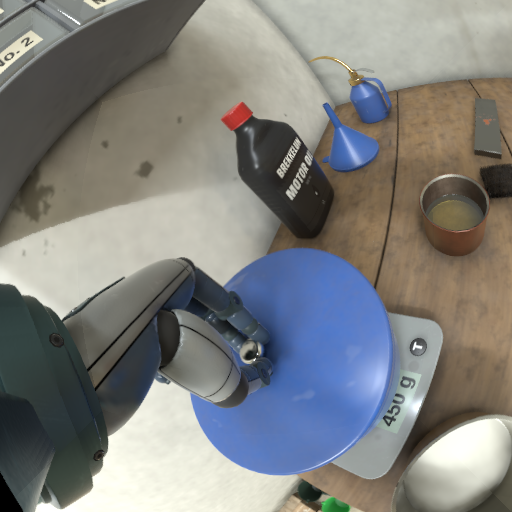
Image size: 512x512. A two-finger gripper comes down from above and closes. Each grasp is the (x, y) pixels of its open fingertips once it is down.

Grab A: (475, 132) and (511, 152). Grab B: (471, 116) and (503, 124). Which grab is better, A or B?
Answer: B

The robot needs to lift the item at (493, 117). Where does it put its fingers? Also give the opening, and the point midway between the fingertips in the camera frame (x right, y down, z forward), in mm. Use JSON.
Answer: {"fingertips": [[470, 122], [504, 127]], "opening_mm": 72, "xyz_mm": [414, -235, 201]}

